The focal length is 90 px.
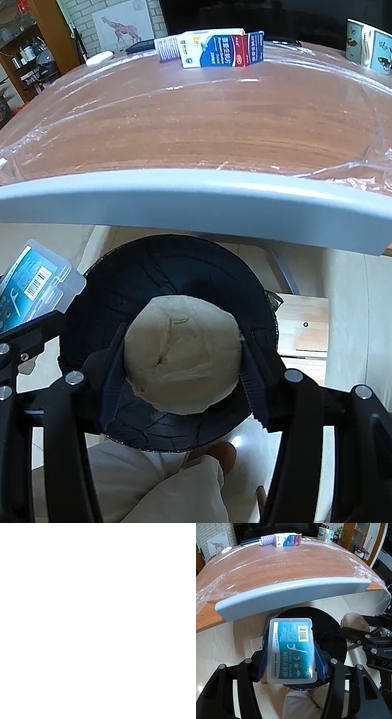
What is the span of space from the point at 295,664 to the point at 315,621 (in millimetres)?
209

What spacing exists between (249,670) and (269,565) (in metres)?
0.186

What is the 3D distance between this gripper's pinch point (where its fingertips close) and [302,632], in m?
0.034

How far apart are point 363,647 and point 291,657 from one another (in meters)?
0.086

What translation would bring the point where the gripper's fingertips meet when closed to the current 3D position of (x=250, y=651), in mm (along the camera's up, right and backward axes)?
(-253, -407, -654)

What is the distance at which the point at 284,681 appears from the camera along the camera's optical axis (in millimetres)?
80

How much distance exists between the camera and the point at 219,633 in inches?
31.35

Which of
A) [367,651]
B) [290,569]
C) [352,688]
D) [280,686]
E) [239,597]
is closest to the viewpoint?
[352,688]

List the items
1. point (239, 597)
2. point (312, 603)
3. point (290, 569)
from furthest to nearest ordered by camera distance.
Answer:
point (312, 603) → point (290, 569) → point (239, 597)

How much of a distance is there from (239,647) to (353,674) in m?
0.975

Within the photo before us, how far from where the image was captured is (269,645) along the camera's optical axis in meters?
0.099

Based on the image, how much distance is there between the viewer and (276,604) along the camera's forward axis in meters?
0.123

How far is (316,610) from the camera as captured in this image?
0.279 metres

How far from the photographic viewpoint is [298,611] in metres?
0.280

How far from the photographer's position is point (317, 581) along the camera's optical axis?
0.114m

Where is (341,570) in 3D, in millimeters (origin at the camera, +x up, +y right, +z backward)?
(118, 113, -175)

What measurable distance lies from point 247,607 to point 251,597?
0.054 ft

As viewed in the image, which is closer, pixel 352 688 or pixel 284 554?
pixel 352 688

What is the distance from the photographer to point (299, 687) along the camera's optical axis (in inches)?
7.01

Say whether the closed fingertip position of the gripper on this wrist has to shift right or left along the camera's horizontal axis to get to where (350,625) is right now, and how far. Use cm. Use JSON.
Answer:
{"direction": "right", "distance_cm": 8.6}

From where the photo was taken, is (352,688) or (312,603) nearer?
(352,688)

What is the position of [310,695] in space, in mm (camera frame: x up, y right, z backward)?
(-470, 112, -443)

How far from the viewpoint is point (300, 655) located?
9.4 cm

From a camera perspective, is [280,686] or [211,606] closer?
[211,606]

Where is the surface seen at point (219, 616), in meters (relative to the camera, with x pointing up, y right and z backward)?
(0.007, -0.115, -0.108)

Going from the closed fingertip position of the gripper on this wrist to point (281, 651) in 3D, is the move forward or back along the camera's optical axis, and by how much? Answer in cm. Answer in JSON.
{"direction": "back", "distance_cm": 3.4}

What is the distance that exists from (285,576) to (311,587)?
0.057 m
